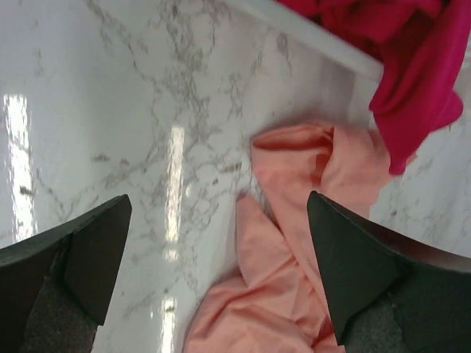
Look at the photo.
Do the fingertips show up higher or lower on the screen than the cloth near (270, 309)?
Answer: Higher
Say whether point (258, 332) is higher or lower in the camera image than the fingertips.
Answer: Lower
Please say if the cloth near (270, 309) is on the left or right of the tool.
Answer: Right
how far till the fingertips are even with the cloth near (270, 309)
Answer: 1.9 centimetres
